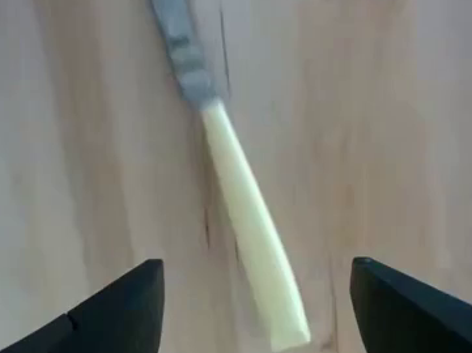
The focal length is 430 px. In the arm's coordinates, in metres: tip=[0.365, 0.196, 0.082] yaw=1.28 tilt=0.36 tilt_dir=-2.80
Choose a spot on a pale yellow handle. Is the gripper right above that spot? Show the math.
Pale yellow handle: at (262, 251)
Where the gripper would land: (289, 236)
Error right in the picture ≈ -0.013 m
Error up in the picture ≈ -0.007 m
Picture right, in the arm's axes = (cos(yaw), sin(yaw)) = (cos(1.28), sin(1.28)) = (0.287, 0.958)
Picture up, in the arm's axes = (-sin(yaw), cos(yaw)) = (-0.958, 0.287)
Move = error right × picture right + error up × picture up = -0.013 × (0.287, 0.958) + (-0.007) × (-0.958, 0.287) = (0.003, -0.014) m
Target = tip + move = (0.365, 0.196) + (0.003, -0.014) = (0.368, 0.182) m
Length of the move = √(0.003² + (-0.014)²) = 0.014 m
Lined up (within 0.02 m)? 0.014 < 0.02, so yes
